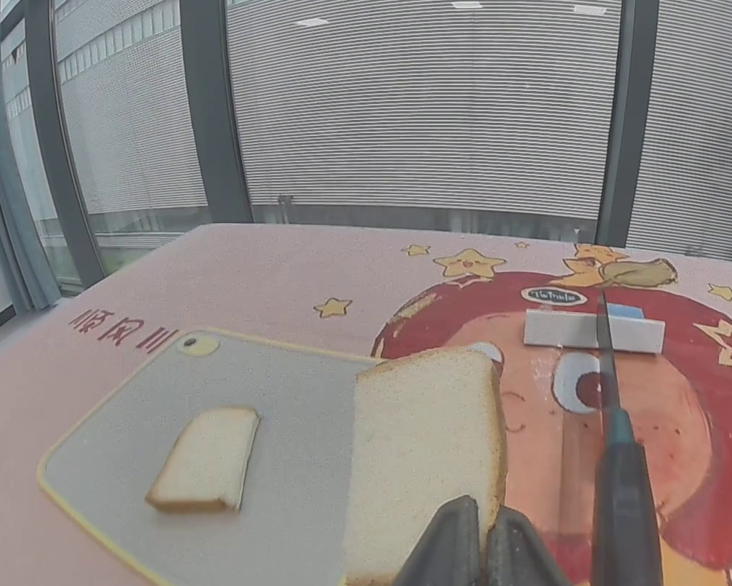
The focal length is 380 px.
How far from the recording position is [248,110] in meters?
1.453

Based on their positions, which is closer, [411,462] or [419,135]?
[411,462]

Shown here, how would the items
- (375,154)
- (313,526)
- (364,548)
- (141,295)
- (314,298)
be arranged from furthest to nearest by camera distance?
(375,154) > (141,295) > (314,298) > (313,526) > (364,548)

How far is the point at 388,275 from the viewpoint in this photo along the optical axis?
42.9 cm

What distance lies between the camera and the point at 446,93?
111.9cm

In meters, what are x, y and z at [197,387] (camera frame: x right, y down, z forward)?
(-0.134, 0.071, 0.294)

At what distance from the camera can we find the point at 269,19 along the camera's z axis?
1.244 meters

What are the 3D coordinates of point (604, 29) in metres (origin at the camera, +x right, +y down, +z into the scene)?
(0.618, -0.783, 0.808)

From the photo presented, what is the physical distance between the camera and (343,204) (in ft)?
4.826

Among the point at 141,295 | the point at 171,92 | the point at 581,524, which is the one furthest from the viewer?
the point at 171,92

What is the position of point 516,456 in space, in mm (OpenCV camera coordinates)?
(82, 95, 192)

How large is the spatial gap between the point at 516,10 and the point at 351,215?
2.985ft

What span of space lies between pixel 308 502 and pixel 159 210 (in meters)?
2.100

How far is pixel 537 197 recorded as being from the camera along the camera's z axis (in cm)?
113.4

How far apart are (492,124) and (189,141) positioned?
51.13 inches

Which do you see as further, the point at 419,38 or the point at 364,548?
the point at 419,38

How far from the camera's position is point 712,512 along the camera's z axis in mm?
123

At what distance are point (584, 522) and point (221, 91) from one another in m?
1.659

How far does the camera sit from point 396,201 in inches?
54.00

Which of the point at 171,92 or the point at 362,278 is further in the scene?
the point at 171,92

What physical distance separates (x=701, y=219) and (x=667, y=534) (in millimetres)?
1196

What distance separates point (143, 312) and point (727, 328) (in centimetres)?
62.2

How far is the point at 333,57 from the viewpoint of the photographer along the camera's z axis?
1216 millimetres
